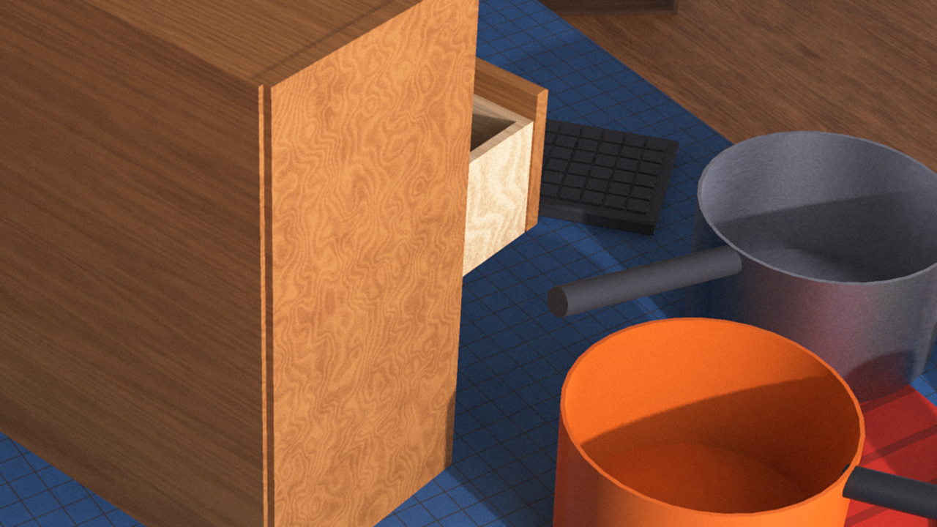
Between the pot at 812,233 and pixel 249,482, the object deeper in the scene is the pot at 812,233.
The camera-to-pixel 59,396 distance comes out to 145 cm.
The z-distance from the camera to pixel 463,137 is 135 cm.
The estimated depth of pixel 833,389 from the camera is 145 cm.
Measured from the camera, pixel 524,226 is 151 cm away.
